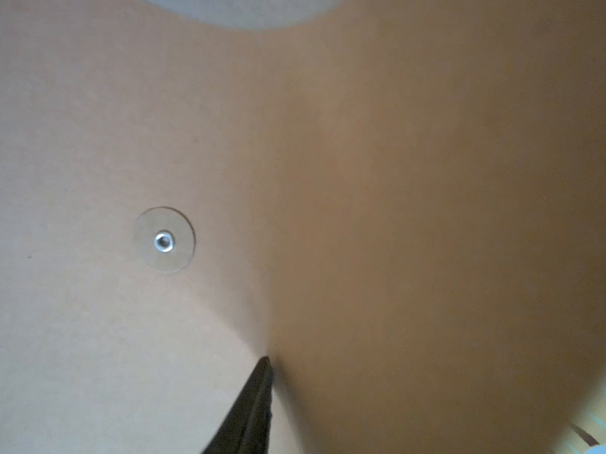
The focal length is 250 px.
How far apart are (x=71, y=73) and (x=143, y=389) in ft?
0.369

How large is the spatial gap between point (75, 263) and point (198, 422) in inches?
3.03

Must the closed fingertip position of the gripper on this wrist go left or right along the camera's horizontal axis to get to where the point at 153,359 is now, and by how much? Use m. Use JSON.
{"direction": "left", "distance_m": 0.066}

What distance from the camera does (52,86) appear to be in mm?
86

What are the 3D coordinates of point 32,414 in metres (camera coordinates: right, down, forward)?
(-0.102, 0.066, 0.100)

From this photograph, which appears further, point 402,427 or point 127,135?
point 402,427

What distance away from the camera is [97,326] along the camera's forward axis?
0.336 feet

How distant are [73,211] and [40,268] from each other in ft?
0.073

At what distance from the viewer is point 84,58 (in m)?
0.087

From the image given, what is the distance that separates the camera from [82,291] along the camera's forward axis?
9.9 centimetres

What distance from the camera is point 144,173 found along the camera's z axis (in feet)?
0.309

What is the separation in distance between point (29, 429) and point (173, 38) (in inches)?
5.69

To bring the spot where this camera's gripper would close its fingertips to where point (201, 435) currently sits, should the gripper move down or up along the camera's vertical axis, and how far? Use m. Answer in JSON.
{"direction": "down", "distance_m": 0.032}

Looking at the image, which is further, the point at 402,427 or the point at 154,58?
the point at 402,427

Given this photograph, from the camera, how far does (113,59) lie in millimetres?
88

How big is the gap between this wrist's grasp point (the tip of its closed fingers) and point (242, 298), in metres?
0.040

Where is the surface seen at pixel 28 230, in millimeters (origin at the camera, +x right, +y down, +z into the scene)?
(-95, 1, 92)

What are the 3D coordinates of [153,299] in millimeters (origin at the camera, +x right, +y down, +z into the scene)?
(-60, 27, 105)

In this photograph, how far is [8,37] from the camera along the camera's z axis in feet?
0.264

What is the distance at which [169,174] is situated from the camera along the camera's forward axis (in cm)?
9.5

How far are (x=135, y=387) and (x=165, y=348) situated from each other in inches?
0.73

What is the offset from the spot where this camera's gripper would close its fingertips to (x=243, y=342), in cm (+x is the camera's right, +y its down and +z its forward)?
(-3.0, -0.3, 1.7)

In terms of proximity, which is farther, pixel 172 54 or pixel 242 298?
pixel 242 298

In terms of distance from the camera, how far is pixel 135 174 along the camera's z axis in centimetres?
9.4
